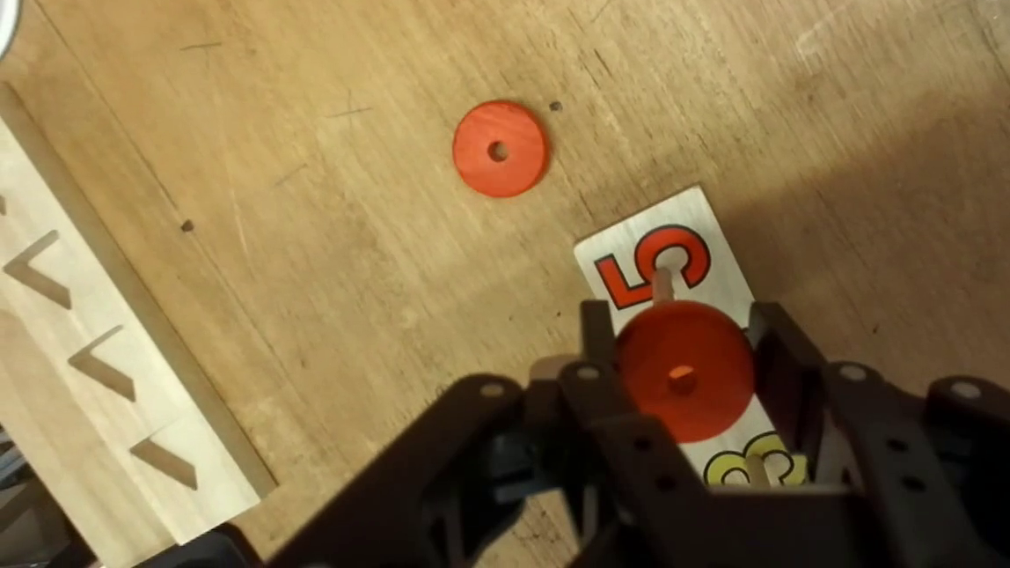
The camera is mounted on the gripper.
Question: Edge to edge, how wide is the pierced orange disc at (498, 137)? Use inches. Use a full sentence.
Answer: The physical width of the pierced orange disc at (498, 137) comes out to 1.4 inches.

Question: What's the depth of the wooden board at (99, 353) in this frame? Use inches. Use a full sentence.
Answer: Seen from the camera, the wooden board at (99, 353) lies at a depth of 11.2 inches.

